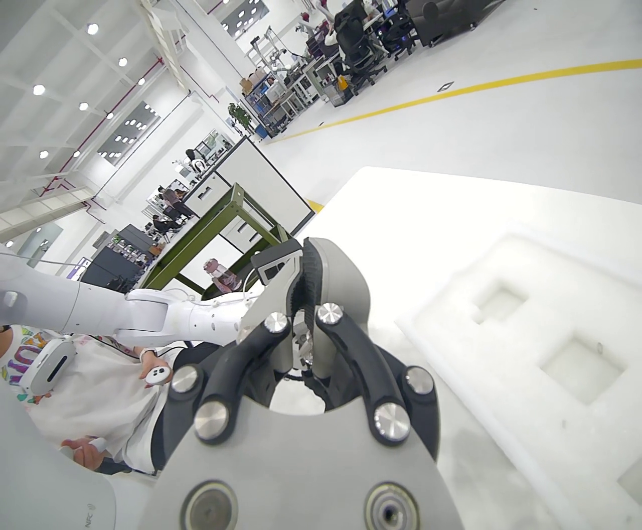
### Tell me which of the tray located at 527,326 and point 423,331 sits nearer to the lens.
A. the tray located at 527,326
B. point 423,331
A

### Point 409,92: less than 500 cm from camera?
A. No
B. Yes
B

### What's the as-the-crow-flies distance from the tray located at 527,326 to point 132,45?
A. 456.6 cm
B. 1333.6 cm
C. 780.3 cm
C

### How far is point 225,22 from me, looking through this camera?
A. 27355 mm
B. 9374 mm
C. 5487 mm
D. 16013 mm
C

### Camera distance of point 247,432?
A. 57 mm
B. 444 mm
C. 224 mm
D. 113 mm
A

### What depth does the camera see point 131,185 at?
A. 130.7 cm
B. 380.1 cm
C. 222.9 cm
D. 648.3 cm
D

